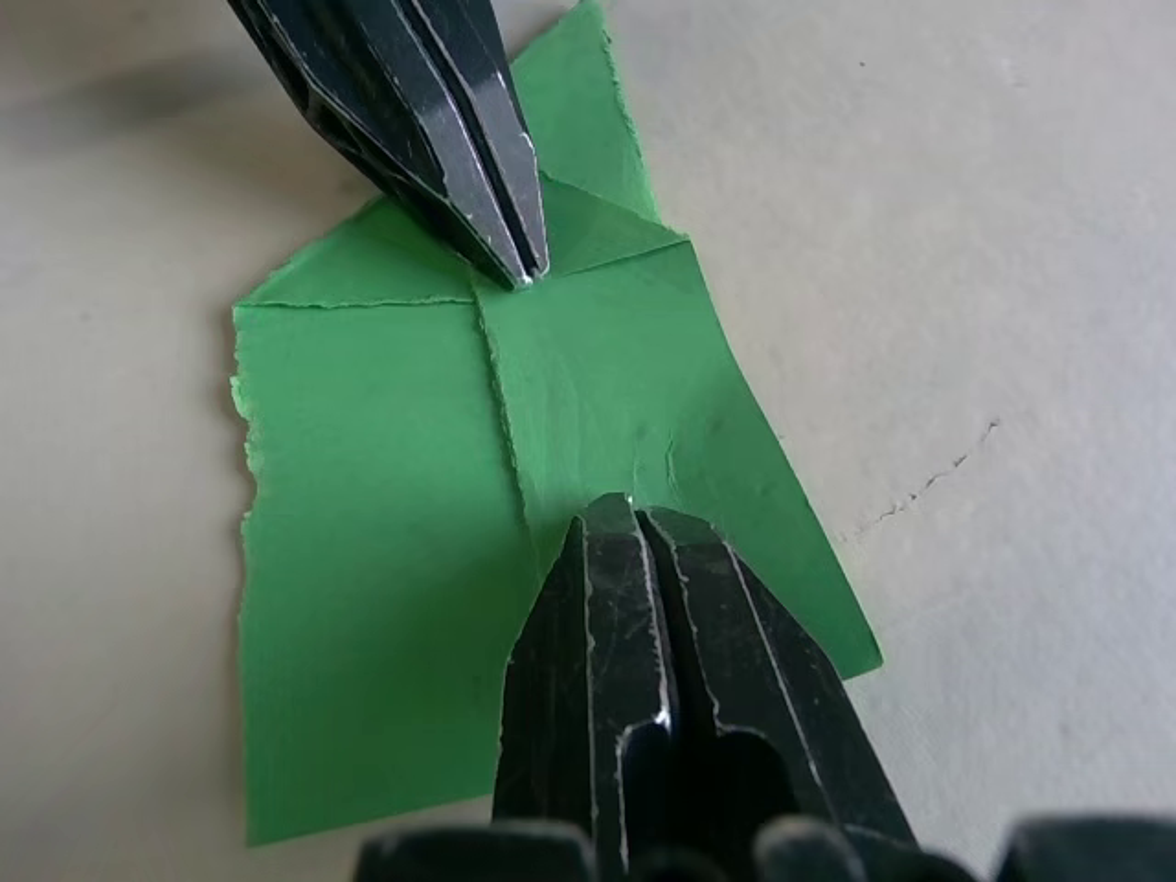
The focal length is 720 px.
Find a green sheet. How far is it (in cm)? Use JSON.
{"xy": [438, 414], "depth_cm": 11.4}
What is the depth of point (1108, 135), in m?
0.143
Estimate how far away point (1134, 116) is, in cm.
14.6
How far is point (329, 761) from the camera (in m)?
0.092
